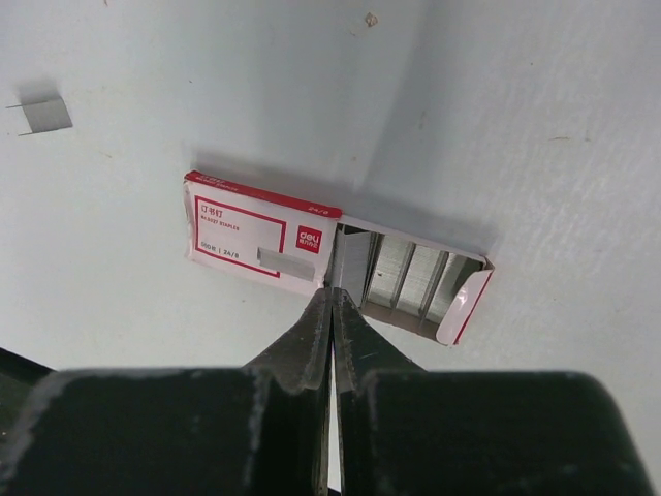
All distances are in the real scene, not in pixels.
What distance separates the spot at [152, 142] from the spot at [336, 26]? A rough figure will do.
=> 10 cm
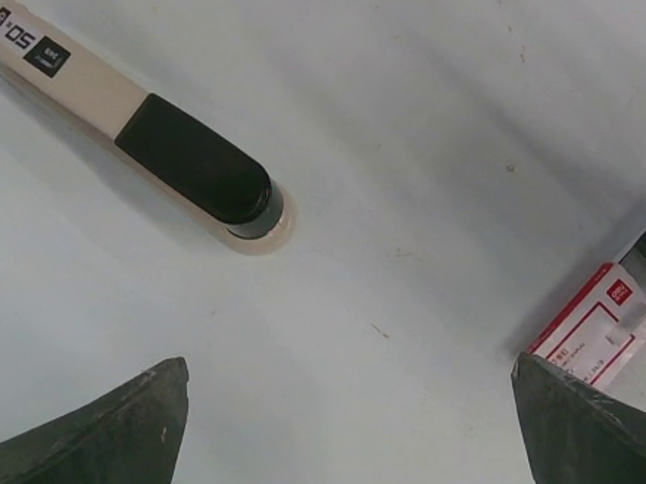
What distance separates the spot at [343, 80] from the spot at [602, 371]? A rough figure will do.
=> 19 cm
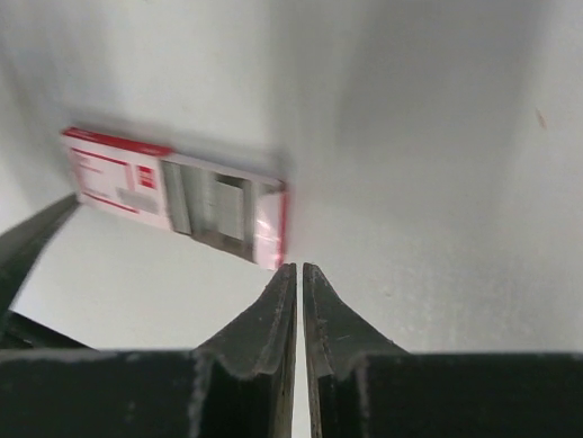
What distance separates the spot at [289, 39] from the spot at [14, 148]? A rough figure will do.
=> 21 cm
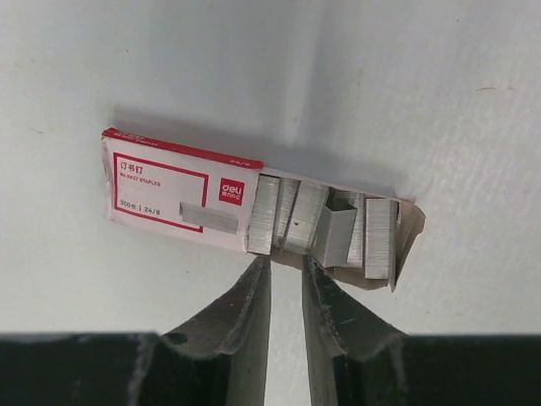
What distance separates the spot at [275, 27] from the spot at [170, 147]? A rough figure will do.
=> 6 cm
